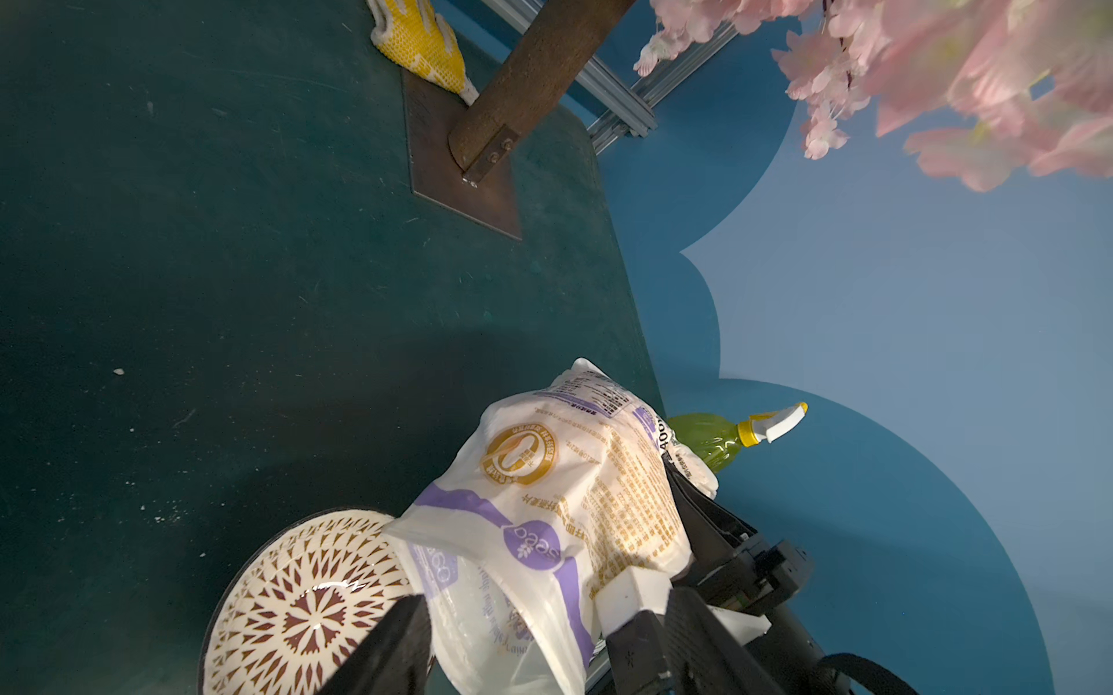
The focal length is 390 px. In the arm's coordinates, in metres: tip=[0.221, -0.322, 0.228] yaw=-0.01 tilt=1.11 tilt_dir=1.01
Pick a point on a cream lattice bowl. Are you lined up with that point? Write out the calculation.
Cream lattice bowl: at (322, 582)
Spot straight below the gripper: (299, 574)
Gap right in the image ≈ 0.015 m
Gap up in the image ≈ -0.005 m
Image right, in the arm's axes = (cos(yaw), sin(yaw)) = (cos(-0.01), sin(-0.01)) = (1.000, -0.010)
Image up, in the arm's axes = (-sin(yaw), cos(yaw)) = (0.010, 1.000)
Move = gap right · image right + gap up · image up = 0.015 · (1.000, -0.010) + (-0.005) · (0.010, 1.000) = (0.015, -0.005) m
Target = tip + move = (0.221, -0.322) + (0.015, -0.005) = (0.236, -0.327) m
Distance to move = √(0.015² + (-0.005)²) = 0.016 m
Lined up (within 0.02 m)? 0.016 < 0.02, so yes
